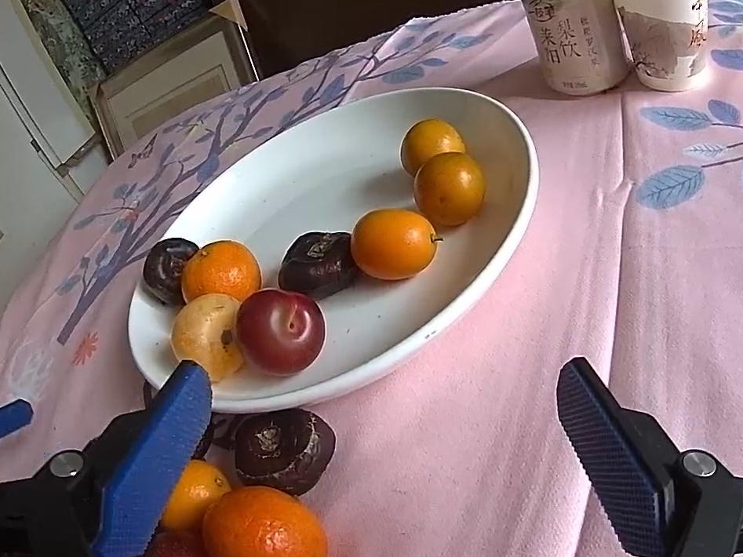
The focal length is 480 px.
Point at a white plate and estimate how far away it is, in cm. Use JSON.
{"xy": [492, 266], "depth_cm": 18.1}
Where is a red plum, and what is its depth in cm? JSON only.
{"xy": [280, 330], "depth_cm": 19.8}
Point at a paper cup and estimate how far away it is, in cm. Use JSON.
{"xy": [660, 17], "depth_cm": 23.3}
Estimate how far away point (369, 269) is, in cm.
22.7
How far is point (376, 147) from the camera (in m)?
0.346
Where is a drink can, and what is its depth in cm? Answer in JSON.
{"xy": [572, 25], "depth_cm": 27.5}
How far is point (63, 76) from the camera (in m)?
1.294
